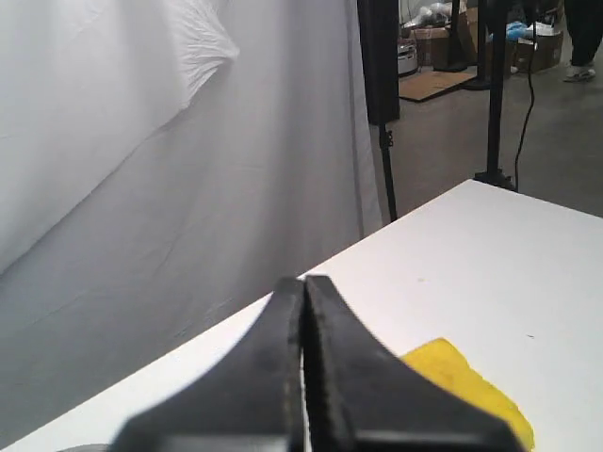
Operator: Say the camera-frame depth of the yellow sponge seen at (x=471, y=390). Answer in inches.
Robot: 16.9 in or so.
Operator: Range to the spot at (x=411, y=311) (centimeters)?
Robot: About 61.2 cm from the camera.
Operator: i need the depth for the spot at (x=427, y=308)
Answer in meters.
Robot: Roughly 0.612 m from the viewpoint.
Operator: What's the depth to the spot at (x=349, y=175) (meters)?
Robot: Around 1.503 m.
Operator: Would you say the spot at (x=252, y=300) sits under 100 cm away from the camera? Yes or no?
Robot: no
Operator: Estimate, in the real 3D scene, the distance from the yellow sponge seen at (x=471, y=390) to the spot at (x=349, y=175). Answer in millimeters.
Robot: Looks like 1107 mm.
